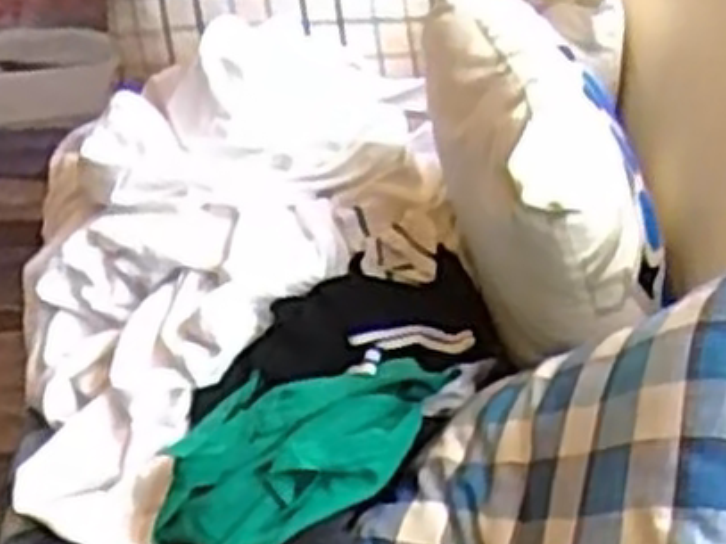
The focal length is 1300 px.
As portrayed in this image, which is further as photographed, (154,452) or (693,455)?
(154,452)

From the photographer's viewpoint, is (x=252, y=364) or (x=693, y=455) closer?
(x=693, y=455)

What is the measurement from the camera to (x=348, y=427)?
3.632 feet

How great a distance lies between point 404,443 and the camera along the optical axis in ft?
3.66

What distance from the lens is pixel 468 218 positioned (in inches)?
47.98

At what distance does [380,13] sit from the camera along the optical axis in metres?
1.53

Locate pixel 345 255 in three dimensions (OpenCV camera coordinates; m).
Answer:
(-0.017, -0.015, 1.303)

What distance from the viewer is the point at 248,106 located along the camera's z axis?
1373 millimetres

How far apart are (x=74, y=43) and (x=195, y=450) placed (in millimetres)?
1432

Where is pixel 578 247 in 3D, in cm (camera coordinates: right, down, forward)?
(17.4, -2.0, 103.3)

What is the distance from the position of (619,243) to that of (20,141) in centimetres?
157.1

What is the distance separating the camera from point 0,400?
6.310 feet

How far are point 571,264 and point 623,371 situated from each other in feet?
0.42

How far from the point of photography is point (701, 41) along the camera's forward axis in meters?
1.37

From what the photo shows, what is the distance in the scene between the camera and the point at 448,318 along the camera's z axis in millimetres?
1249

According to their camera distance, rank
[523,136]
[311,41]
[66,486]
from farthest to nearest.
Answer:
[311,41] → [66,486] → [523,136]

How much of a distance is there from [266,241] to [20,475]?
1.051 feet

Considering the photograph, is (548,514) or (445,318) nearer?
(548,514)

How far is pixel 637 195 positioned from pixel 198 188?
452 millimetres

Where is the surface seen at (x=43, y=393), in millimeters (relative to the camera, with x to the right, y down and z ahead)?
(-315, 121, 1315)

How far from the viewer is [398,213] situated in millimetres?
1383

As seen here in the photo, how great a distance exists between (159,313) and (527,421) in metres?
0.41

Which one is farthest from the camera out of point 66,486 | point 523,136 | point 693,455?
point 66,486
